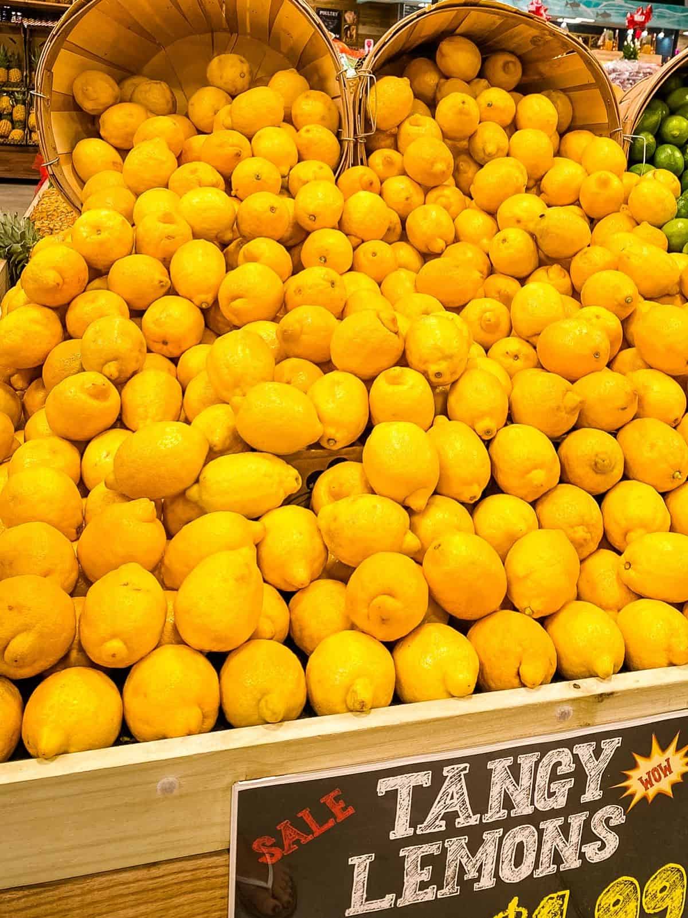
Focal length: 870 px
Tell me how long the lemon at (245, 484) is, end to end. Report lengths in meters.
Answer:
0.087m.
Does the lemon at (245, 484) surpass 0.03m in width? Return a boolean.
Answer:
True
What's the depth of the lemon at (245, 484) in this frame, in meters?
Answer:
0.666m.
